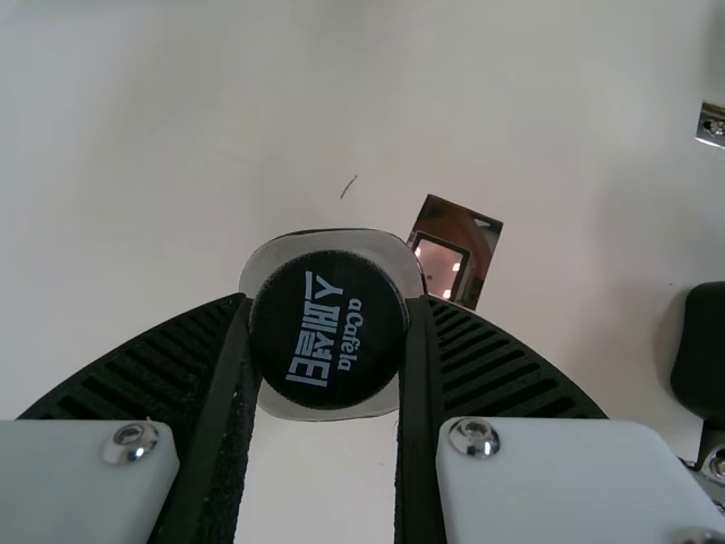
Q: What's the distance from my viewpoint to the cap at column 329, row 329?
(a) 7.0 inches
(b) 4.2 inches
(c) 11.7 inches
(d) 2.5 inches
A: (b)
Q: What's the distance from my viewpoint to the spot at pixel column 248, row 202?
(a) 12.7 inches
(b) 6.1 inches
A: (a)
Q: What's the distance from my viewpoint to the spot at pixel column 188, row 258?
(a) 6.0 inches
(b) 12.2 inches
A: (b)
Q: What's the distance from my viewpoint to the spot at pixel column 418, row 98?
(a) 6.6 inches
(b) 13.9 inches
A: (b)
